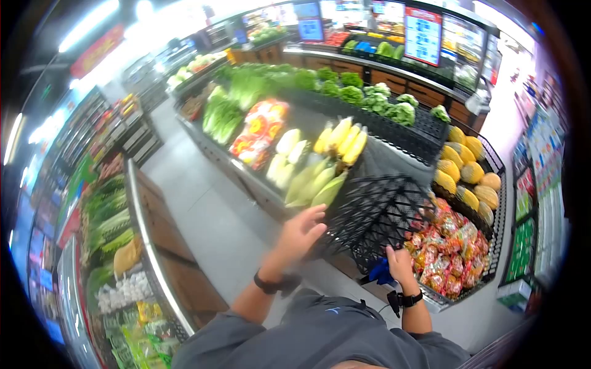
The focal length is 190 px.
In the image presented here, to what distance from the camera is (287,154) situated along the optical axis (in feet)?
3.602

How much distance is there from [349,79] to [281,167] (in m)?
0.954

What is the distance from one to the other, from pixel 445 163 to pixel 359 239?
2.732 feet

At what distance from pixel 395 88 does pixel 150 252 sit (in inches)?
129.77

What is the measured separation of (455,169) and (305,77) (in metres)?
1.256

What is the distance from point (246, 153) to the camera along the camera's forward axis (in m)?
1.128

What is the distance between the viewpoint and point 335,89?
1206mm

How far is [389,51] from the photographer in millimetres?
1848

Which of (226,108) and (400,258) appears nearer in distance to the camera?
(400,258)

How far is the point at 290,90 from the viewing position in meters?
1.310

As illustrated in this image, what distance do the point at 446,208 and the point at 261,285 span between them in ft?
3.151

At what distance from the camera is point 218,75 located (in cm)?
198.0

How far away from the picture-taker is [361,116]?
0.996m

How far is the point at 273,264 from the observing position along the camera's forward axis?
0.352 metres

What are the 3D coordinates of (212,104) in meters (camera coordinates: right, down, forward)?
(-0.663, -0.603, 1.434)

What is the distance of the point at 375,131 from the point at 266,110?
700 millimetres

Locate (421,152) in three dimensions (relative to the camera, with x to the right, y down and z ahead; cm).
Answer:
(67.6, -11.3, 79.2)

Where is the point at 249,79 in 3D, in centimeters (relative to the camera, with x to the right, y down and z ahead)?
(-31.0, -72.7, 128.5)

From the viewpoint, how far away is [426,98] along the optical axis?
70.44 inches
